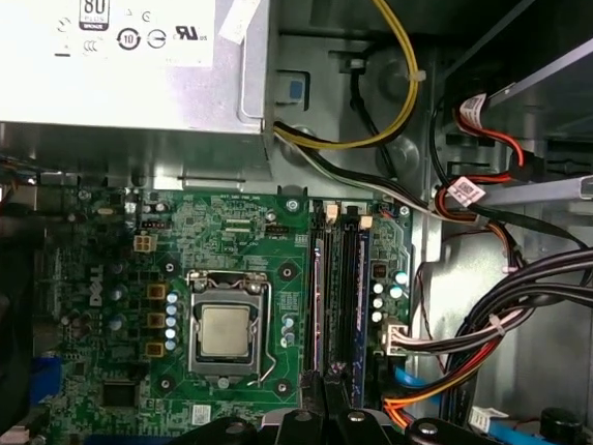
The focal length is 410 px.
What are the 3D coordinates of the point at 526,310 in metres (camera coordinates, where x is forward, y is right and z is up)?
(0.212, 0.120, -0.046)

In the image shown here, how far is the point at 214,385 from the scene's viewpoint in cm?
26.3

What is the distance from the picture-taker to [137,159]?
19.8cm

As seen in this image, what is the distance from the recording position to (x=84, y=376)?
0.260m

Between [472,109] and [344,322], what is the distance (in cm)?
14.4

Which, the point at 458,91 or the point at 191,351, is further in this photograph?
the point at 191,351

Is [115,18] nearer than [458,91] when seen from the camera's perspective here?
Yes

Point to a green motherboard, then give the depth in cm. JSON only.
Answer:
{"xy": [122, 285], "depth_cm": 26.0}

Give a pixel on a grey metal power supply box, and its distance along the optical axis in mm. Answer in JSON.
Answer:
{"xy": [102, 77], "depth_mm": 121}

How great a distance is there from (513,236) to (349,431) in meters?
0.189

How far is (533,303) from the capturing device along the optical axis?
0.210 metres

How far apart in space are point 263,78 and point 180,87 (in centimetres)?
2.5

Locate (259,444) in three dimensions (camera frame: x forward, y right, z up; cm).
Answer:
(10.2, -0.9, -5.6)

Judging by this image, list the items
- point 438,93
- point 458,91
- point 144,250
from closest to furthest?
point 458,91 < point 144,250 < point 438,93

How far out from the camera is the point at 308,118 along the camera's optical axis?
27.7cm

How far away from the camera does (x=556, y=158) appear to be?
0.277 meters

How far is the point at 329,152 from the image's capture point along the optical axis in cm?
27.5

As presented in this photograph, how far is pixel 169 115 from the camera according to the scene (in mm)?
122

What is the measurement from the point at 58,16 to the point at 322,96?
0.181 metres
